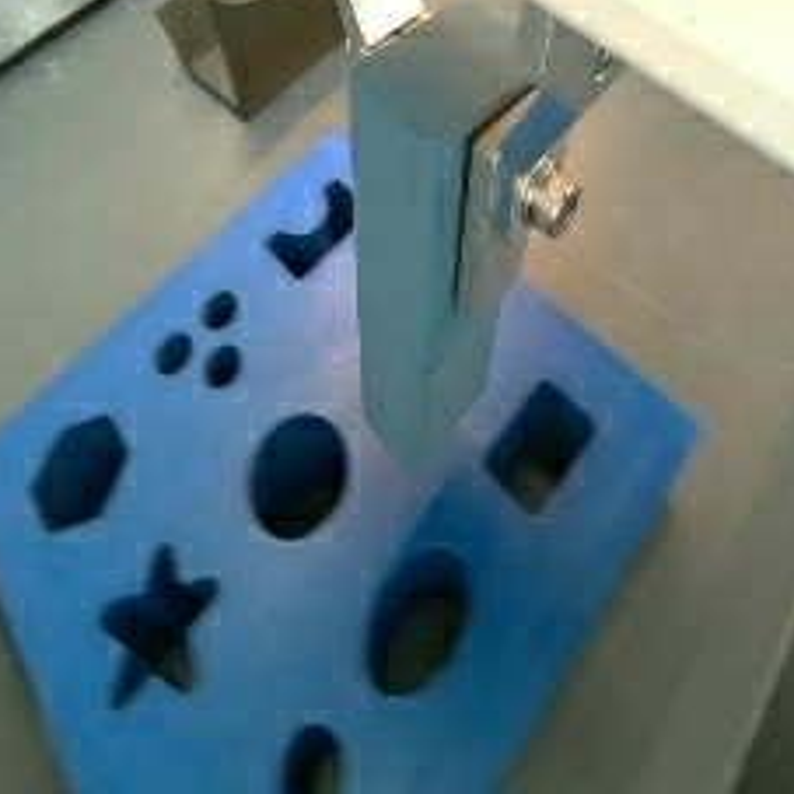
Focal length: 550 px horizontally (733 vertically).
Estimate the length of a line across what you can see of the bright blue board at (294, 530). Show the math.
Actual span ≈ 23.2 cm
Edges: (82, 360), (534, 724)
Span in the image = sqrt((534 - 82)^2 + (724 - 360)^2) = 580 px
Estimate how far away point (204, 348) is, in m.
0.259
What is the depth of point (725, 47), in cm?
6.4
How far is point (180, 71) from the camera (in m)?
0.458
